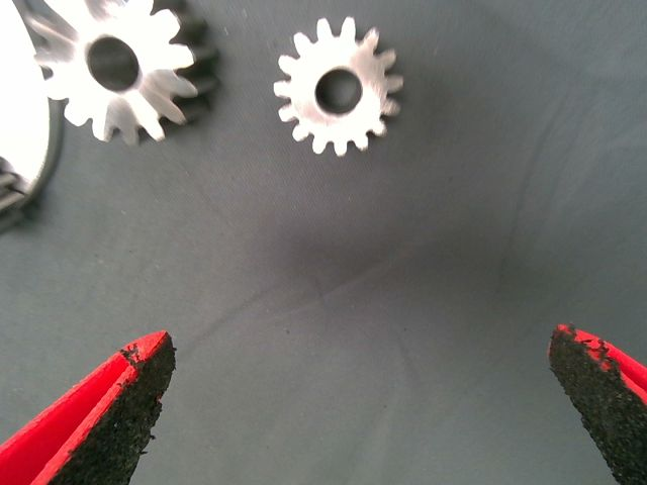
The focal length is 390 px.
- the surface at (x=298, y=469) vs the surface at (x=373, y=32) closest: The surface at (x=373, y=32).
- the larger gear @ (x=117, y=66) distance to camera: 12.3cm.
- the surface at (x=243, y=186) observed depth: 16.8cm.
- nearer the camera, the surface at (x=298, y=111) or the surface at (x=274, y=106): The surface at (x=298, y=111).
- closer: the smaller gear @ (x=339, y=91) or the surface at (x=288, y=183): The smaller gear @ (x=339, y=91).
